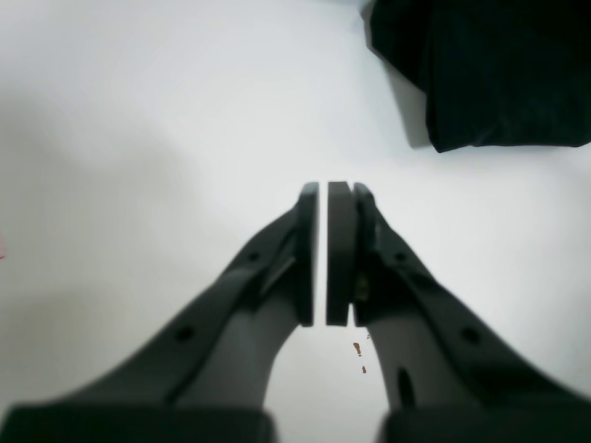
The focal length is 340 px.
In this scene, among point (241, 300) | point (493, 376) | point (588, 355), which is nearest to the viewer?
point (493, 376)

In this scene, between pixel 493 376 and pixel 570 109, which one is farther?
pixel 570 109

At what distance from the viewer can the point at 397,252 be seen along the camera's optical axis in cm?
8.6

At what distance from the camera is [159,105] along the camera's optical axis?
0.272 metres

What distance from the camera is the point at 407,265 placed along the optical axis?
8.0cm

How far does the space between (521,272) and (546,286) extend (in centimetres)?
2.1

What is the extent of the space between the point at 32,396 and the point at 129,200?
158 mm

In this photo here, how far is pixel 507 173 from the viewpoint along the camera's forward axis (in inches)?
9.46

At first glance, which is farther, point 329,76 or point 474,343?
point 329,76

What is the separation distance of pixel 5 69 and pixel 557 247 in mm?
452

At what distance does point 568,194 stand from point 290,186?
0.213 m

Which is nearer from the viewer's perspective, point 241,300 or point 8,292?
point 241,300

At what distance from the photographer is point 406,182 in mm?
249

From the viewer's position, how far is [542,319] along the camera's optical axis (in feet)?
0.757

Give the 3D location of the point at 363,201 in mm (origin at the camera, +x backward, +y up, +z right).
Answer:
(-102, 6, 21)

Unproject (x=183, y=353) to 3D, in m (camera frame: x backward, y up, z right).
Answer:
(-0.060, -0.023, -0.019)

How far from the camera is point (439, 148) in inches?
9.38

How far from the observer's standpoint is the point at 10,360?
0.871ft

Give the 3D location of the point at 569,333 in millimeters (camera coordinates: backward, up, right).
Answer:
(-227, -84, 205)

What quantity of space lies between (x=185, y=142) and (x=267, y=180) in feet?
0.227

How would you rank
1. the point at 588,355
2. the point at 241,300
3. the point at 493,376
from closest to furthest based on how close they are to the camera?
1. the point at 493,376
2. the point at 241,300
3. the point at 588,355

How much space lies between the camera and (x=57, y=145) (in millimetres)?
277

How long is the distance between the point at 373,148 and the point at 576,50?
6.56 inches
